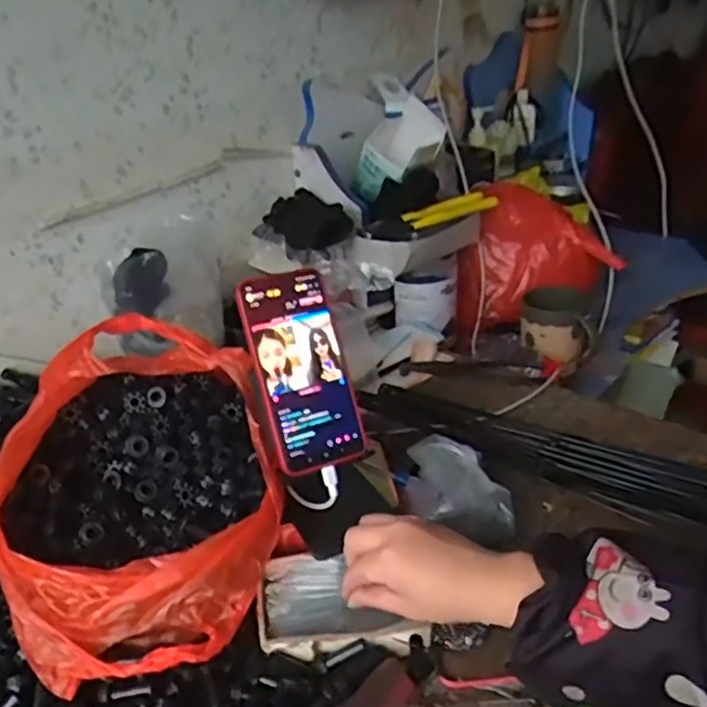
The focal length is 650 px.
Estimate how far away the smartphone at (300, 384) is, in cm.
53.4
